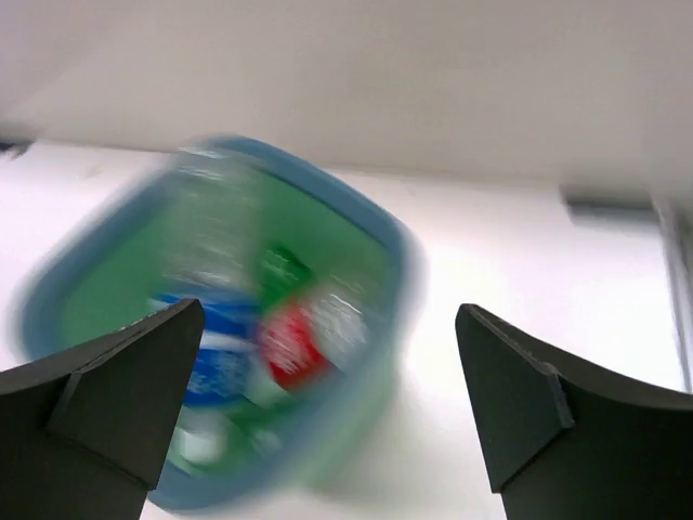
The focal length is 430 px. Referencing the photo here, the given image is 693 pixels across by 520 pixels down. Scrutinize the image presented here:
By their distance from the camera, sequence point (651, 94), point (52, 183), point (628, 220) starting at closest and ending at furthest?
point (651, 94) < point (628, 220) < point (52, 183)

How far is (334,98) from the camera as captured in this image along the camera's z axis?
1.675 feet

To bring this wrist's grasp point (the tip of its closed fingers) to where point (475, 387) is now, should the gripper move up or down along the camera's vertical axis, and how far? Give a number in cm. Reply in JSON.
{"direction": "down", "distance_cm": 2.0}

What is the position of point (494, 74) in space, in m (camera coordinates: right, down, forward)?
(0.156, -0.203, 0.445)

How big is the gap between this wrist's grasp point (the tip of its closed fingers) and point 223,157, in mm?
209

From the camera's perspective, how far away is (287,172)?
0.984 ft

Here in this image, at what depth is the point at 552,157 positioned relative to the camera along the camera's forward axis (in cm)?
52.9

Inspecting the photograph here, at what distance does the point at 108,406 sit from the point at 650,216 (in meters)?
0.627

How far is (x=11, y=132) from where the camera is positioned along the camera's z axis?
2.374 feet

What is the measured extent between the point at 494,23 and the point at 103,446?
453 mm

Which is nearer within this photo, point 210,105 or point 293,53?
point 293,53

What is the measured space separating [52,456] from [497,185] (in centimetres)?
58.1

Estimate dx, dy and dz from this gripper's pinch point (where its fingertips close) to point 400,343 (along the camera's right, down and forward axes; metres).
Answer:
(0.068, 0.073, 0.342)

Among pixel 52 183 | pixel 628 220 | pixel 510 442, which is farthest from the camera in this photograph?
pixel 52 183

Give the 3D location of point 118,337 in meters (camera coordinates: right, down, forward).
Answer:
(-0.057, 0.018, 0.105)

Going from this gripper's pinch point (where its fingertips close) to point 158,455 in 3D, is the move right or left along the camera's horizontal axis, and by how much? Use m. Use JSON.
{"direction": "left", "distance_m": 0.047}

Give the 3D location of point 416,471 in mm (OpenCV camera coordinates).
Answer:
(71, 208, 428)

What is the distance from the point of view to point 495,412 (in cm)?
11.2

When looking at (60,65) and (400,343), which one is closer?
(400,343)

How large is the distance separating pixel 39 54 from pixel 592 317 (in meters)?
0.765

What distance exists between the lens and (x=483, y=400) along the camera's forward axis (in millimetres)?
122

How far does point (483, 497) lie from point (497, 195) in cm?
36.4

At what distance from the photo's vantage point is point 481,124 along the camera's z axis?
504mm

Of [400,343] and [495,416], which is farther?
[400,343]

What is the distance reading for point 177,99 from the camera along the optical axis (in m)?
0.564

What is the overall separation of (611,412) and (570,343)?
0.458m

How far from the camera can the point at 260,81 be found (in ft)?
1.665
